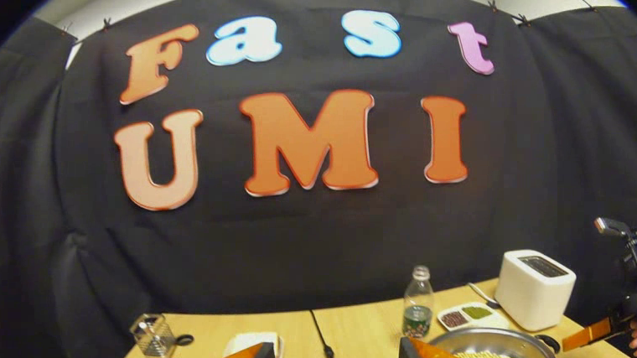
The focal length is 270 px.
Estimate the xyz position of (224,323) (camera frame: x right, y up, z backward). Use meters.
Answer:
(-0.272, -0.442, -0.611)

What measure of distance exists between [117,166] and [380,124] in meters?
0.798

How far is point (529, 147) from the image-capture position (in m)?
0.685

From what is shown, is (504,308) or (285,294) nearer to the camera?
(504,308)

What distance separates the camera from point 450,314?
1.783 feet

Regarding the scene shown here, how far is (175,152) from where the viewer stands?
68.3 cm

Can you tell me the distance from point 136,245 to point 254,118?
585mm

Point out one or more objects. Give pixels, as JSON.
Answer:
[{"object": "pot", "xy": [532, 351]}]

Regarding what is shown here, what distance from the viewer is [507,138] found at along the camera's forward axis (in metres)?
0.686

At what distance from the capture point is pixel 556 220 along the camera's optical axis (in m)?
0.694

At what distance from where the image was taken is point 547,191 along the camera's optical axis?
2.262 feet

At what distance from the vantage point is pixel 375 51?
685mm

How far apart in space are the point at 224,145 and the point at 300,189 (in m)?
0.249

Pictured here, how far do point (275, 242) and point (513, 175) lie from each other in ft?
2.537

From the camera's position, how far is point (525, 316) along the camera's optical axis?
416 millimetres

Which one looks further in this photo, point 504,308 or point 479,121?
point 479,121

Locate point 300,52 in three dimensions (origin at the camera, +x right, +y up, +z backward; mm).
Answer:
(-52, 408, -679)
